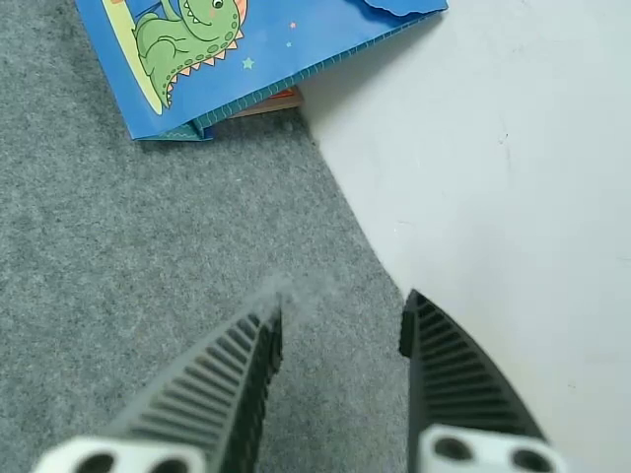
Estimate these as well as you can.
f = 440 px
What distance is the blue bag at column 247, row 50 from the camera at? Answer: 35.6 centimeters
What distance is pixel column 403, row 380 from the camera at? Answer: 45.3 centimeters
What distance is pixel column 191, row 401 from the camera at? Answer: 8.8 centimeters
